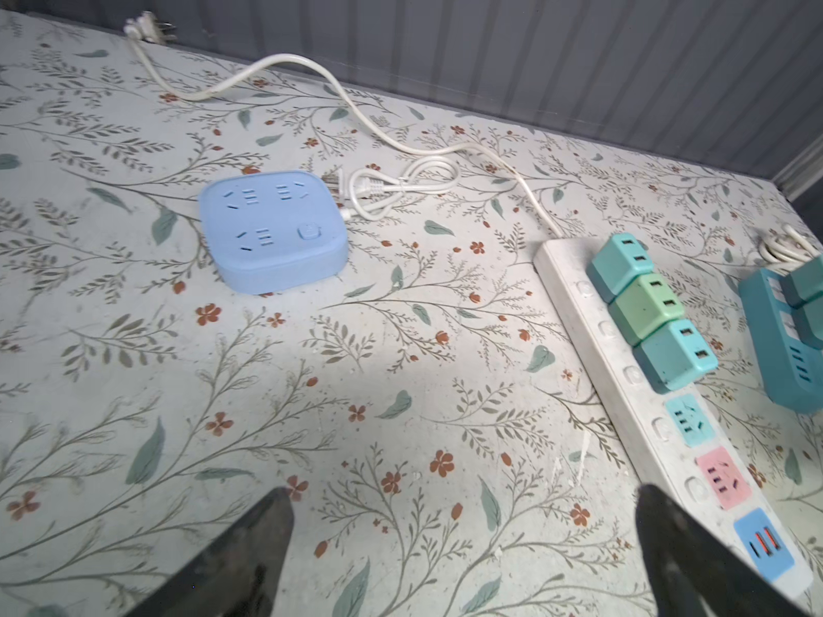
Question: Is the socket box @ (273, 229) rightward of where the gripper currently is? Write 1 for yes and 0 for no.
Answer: 0

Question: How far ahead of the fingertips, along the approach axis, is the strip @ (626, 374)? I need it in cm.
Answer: Approx. 16.8 centimetres.

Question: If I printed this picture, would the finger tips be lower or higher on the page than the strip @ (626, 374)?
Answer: Lower.

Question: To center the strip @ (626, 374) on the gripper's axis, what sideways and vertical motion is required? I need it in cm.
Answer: 13.6 centimetres to the right, 8.4 centimetres down.

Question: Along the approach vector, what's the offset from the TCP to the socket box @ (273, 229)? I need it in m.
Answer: Approx. 0.207 metres.

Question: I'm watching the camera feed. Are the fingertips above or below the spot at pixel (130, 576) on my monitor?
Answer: Above.

